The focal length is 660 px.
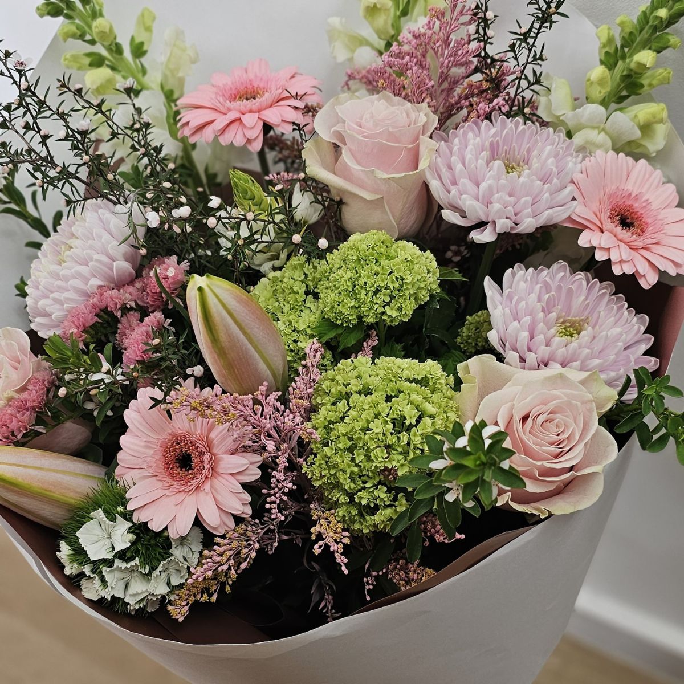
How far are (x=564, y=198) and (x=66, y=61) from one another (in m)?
0.53

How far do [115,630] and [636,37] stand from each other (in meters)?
0.64

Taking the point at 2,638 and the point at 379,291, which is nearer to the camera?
the point at 379,291

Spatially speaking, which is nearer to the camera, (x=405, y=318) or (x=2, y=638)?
(x=405, y=318)

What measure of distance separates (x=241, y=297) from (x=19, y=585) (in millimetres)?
1317

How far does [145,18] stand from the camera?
72 cm

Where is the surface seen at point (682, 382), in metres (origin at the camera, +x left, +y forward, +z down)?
(-0.46, 0.89, 0.05)

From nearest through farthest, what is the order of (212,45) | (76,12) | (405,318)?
(405,318) < (76,12) < (212,45)

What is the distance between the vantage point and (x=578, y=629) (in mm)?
1304

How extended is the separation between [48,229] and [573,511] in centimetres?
63

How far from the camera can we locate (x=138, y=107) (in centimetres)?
67

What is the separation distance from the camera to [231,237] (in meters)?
0.56

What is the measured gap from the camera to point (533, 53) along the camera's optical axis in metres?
0.63

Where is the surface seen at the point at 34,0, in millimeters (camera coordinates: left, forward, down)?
(355, 763, -394)

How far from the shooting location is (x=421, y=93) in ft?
1.92

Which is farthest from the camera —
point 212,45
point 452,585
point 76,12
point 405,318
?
point 212,45

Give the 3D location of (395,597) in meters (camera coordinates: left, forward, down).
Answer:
(-0.04, 0.44, 0.17)

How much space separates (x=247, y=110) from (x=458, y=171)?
21cm

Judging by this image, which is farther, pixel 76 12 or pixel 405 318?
pixel 76 12

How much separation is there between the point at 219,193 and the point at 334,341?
0.33 metres

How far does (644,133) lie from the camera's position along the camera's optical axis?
0.60m

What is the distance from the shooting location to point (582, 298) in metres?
0.51

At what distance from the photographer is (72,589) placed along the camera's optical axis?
488 millimetres
